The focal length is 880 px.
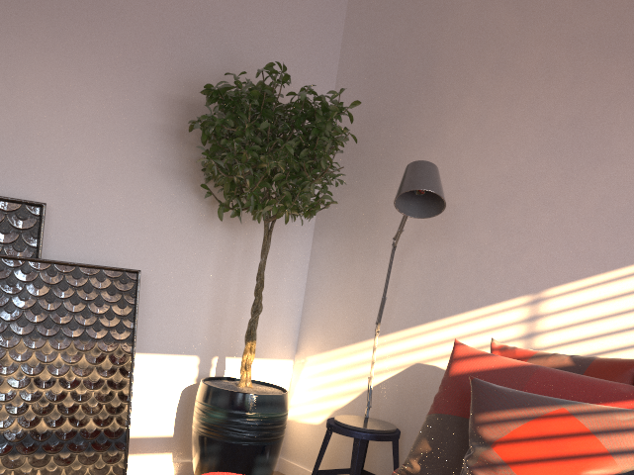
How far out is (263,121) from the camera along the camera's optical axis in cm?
395

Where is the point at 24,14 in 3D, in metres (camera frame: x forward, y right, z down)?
(3.70, -1.18, -0.89)

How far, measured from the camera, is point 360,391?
428 centimetres

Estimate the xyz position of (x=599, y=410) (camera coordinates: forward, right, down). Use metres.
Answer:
(2.63, 0.87, 0.53)

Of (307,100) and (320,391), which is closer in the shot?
(307,100)

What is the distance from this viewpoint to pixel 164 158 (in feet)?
13.6

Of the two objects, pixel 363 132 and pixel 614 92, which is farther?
pixel 363 132

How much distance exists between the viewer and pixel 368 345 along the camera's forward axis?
4.28 metres

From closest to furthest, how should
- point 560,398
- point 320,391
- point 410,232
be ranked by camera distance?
1. point 560,398
2. point 410,232
3. point 320,391

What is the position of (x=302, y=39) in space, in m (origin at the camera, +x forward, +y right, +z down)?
(4.57, -0.07, -0.99)

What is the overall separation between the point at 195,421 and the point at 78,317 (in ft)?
2.36

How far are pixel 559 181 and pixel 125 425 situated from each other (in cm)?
212

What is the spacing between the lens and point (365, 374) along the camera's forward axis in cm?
426

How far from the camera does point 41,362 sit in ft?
11.8

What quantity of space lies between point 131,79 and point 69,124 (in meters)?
0.35

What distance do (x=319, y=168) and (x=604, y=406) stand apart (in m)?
1.70

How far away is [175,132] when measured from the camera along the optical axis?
164 inches

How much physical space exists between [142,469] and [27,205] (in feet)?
4.53

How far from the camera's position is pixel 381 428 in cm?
373

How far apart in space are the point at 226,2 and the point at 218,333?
5.19 ft

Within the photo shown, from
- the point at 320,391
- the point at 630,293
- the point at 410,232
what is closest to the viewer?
the point at 630,293

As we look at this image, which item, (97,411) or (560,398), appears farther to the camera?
(97,411)

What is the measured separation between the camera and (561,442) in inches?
98.7
